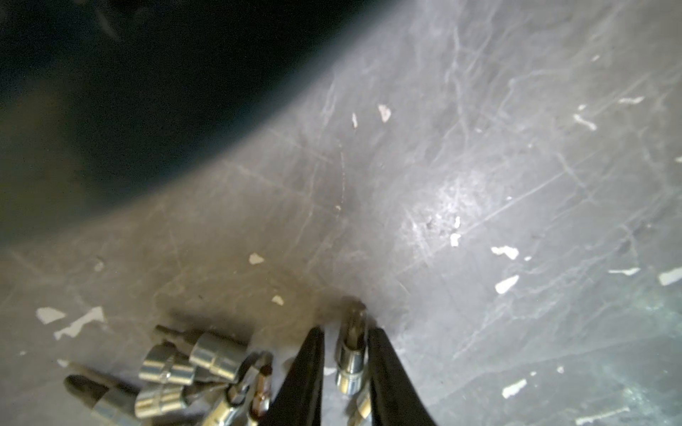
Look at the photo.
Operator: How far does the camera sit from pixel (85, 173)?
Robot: approx. 3.0 inches
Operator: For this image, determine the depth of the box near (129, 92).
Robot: approx. 2.8 inches
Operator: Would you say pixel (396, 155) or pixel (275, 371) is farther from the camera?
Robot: pixel (275, 371)
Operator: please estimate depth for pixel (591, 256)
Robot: approx. 3.7 inches
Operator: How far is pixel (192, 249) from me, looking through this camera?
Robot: approx. 3.4 inches
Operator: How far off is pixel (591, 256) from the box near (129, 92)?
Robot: approx. 6.7 inches
